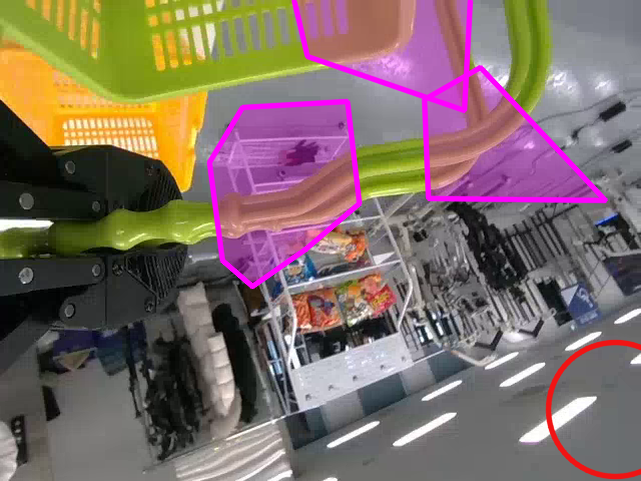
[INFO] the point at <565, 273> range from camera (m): 7.16
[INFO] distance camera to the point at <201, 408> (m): 3.55
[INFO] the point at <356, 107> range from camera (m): 2.33
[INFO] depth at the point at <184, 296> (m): 3.52
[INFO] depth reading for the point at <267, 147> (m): 2.29
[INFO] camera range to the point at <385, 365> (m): 2.11
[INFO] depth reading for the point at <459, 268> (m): 3.74
